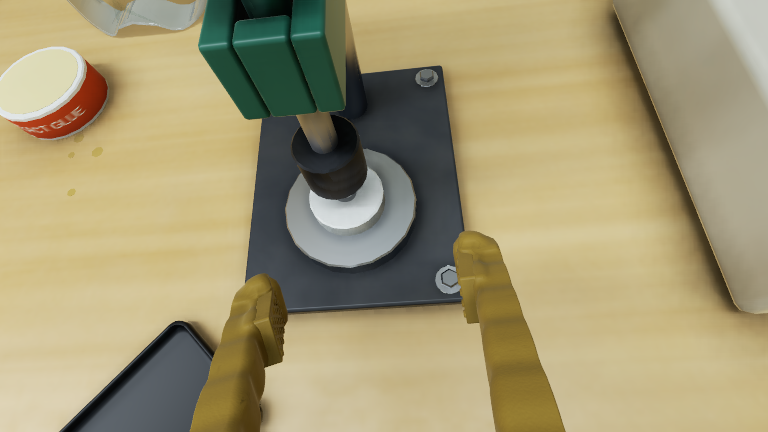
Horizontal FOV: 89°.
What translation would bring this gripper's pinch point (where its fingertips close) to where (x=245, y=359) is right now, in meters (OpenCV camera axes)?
(-0.034, 0.014, -0.057)

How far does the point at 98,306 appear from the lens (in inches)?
12.24

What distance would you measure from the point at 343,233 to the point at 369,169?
5.0cm

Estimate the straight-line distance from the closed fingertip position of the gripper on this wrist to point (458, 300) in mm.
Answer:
123

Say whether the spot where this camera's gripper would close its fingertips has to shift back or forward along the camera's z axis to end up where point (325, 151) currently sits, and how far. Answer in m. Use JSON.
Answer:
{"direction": "forward", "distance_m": 0.043}

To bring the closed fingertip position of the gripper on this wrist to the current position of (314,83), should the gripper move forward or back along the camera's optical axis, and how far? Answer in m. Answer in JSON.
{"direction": "back", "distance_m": 0.024}

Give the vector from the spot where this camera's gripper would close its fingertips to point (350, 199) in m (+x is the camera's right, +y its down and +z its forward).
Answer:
(-0.017, -0.040, 0.104)

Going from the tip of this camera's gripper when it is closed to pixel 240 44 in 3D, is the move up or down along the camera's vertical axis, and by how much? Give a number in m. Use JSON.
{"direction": "up", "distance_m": 0.085}

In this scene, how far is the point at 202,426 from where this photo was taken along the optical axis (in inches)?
3.52

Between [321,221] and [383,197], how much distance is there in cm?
4.7

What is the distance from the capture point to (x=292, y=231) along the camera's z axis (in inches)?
11.32

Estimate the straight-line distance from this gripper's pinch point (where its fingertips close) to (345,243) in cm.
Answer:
11.1

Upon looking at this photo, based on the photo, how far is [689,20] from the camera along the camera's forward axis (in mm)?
273

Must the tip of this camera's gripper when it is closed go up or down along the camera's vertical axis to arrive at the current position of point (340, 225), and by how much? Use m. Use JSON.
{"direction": "up", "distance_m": 0.021}

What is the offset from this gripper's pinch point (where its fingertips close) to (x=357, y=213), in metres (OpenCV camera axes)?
(-0.012, -0.030, 0.099)

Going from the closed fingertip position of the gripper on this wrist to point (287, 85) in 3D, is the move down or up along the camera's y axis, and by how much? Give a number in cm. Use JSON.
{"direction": "up", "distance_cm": 7.7}

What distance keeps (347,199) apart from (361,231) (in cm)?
2.5

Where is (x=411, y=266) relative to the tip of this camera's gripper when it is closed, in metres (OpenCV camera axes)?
(0.027, 0.009, 0.115)

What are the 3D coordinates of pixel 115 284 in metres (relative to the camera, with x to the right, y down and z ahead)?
(-0.219, 0.056, 0.317)

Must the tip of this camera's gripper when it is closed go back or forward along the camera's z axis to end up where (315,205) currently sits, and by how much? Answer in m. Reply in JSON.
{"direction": "forward", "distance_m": 0.105}
